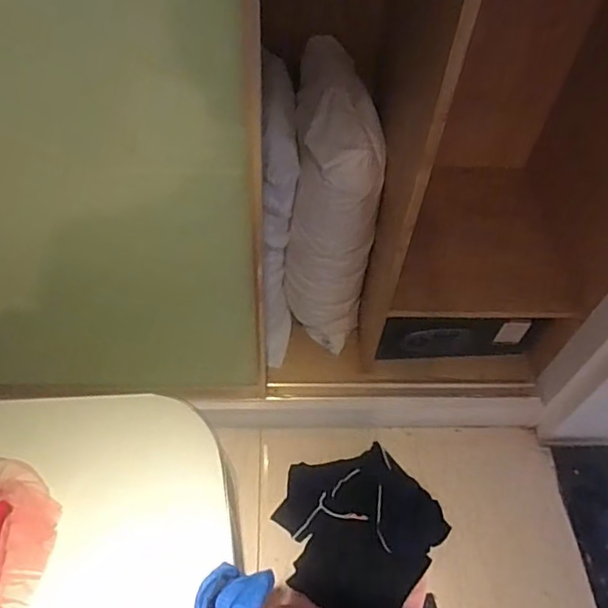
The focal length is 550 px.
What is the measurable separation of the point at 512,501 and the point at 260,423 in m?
0.694

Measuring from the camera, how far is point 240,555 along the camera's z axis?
1334 millimetres

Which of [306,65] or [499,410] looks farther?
[499,410]

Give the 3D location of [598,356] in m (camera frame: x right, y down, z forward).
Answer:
(0.672, 0.120, 1.263)

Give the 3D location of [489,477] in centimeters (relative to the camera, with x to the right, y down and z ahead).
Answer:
(49.5, 46.2, 147.2)

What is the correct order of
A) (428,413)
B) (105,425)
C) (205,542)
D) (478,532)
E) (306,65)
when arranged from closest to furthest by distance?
(205,542) < (105,425) < (306,65) < (478,532) < (428,413)

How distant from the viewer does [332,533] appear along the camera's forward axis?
1364 millimetres

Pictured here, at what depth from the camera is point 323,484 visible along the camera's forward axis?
144.9 cm

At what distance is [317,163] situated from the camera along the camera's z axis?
1089 millimetres

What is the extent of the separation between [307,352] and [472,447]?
1.699 ft

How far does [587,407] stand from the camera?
52.82 inches

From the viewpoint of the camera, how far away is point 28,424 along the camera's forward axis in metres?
0.939

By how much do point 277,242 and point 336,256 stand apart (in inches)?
5.55

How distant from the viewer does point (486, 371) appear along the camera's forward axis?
1.508 metres

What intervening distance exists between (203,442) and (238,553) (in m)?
0.551

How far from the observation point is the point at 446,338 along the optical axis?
1.488 meters

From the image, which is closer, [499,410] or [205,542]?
[205,542]

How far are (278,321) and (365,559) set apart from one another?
640 mm

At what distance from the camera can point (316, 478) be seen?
146.2 cm

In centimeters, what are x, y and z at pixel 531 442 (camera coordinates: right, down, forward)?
(61.6, 37.6, 150.0)

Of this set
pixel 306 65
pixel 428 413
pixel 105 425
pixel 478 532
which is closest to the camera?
pixel 105 425

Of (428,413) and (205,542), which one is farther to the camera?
(428,413)

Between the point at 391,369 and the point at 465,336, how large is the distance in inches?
8.53
